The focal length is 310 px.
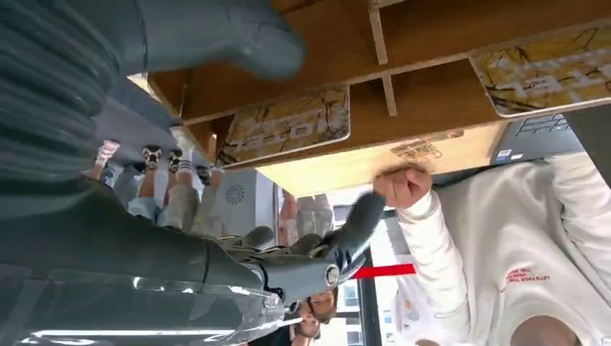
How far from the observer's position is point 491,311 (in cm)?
81.6

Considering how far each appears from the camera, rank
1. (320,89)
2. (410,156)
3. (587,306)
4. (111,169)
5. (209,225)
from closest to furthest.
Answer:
(320,89)
(410,156)
(587,306)
(209,225)
(111,169)

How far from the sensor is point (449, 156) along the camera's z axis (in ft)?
1.72

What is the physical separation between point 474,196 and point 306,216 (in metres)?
1.11

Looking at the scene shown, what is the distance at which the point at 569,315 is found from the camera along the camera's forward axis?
0.76 metres

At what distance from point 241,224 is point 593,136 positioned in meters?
1.24

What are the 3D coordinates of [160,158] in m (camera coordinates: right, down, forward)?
(-1.042, -0.122, 2.222)

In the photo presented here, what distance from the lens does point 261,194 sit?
56.84 inches

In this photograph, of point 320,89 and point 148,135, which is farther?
point 148,135

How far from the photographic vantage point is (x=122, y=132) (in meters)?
1.87

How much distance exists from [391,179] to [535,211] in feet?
1.73

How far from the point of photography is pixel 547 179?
0.82m

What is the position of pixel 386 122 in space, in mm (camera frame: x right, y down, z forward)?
(42, -27, 161)

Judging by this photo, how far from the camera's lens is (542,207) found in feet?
2.67

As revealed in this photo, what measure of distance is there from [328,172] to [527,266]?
24.94 inches

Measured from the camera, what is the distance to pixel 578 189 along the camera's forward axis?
70.8cm

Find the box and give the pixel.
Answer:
(382, 37)

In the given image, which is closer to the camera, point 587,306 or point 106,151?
point 587,306
